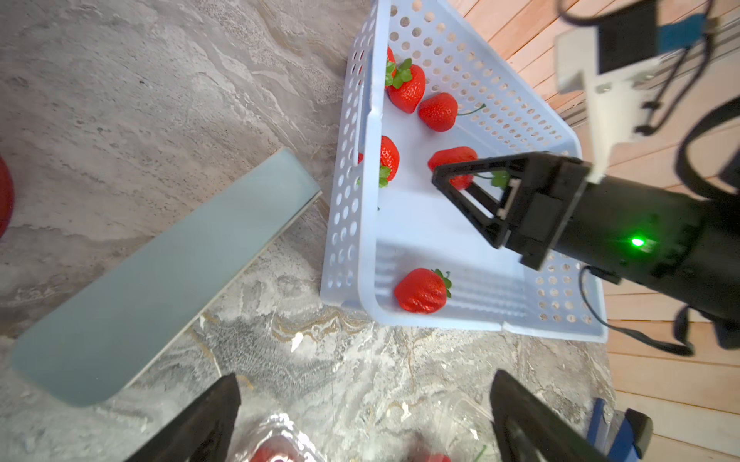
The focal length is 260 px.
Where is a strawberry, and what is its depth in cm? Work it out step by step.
Pixel: (422, 294)
Endpoints: (394, 289), (449, 292)
Size in the image = sqrt((449 - 394)^2 + (292 - 289)^2) = 55 px
True size: about 4.7 cm
Distance = focal length * true size / size in the image = 260 * 4.7 / 55 = 22.2 cm
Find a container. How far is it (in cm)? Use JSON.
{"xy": [399, 230], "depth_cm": 25.4}
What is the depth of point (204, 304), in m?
0.110
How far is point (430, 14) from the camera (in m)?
0.222
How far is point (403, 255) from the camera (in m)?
0.252
